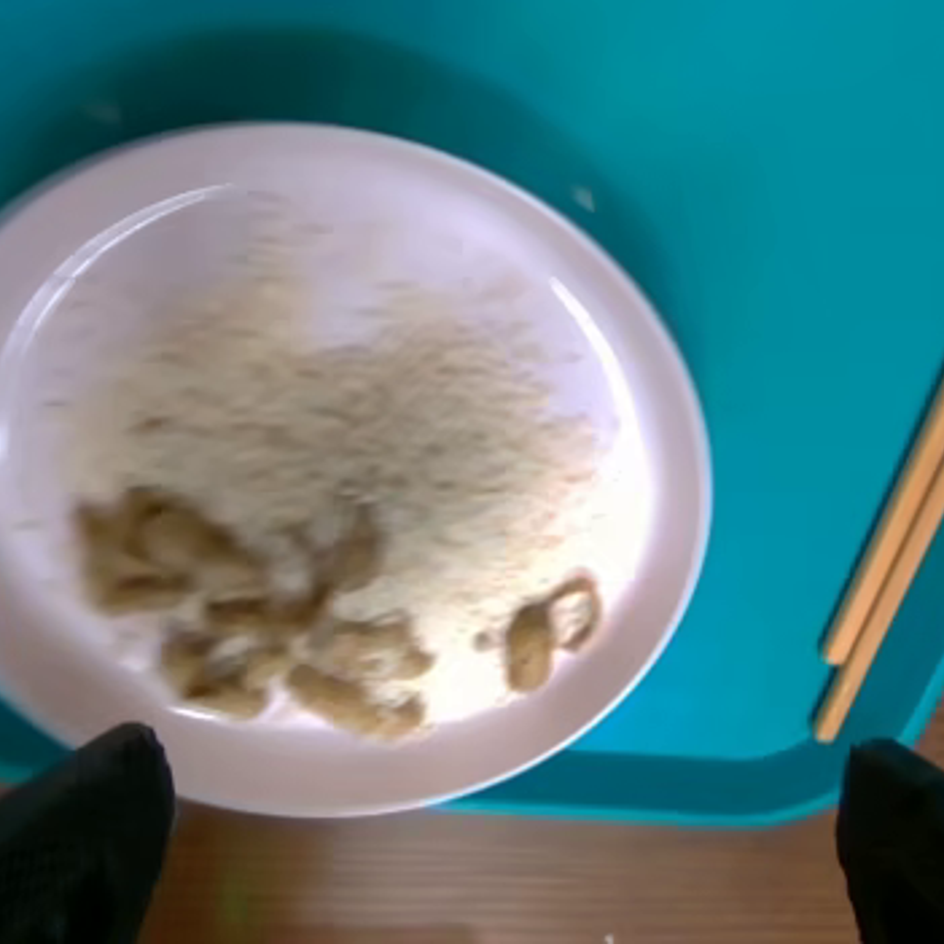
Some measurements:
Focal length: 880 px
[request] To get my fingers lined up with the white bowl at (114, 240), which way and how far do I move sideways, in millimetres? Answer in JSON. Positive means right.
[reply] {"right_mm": -84}
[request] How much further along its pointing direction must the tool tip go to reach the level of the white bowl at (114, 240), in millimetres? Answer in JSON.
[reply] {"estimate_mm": 119}
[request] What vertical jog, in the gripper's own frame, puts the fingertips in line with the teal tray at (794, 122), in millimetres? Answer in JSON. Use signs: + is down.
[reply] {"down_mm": -55}
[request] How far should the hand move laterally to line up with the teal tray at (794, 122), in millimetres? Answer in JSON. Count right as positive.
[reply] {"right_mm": 63}
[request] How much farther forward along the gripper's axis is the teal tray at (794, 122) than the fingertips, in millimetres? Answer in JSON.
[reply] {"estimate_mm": 133}
